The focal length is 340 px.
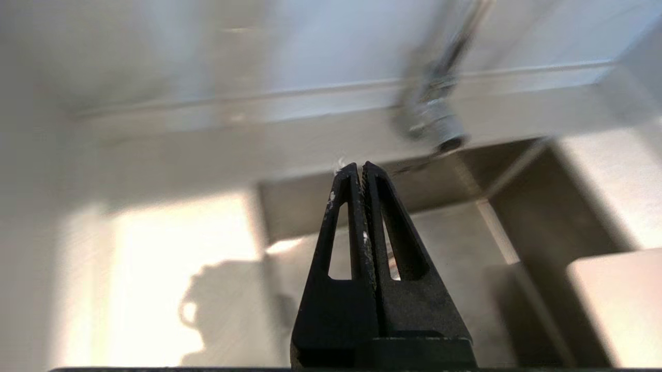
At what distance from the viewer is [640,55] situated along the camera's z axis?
1.650ft
